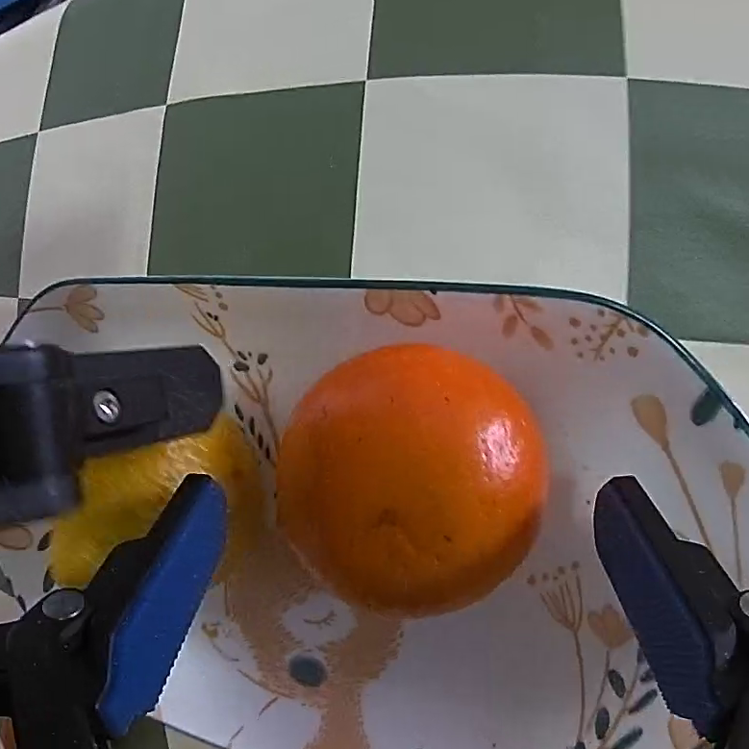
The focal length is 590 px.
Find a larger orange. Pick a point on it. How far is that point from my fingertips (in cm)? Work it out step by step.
Where the fingertips would meet: pixel (412, 490), depth ≈ 12.9 cm
Larger orange: pixel (414, 474), depth ≈ 11.4 cm
Ahead = object depth - fingertip depth = 11.4 - 12.9 = -1.5 cm
Right of the fingertips ≈ 0.0 cm
Down from the fingertips ≈ -0.8 cm
Distance = √(ahead² + right² + down²) = √((-1.5)² + 0.0² + (-0.8)²) = 1.7 cm
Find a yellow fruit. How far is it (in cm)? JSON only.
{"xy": [126, 487], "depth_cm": 12.1}
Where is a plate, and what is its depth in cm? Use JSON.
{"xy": [511, 705], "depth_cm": 15.3}
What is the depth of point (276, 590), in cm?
17.7
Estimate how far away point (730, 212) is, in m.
0.148
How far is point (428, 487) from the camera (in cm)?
11.4
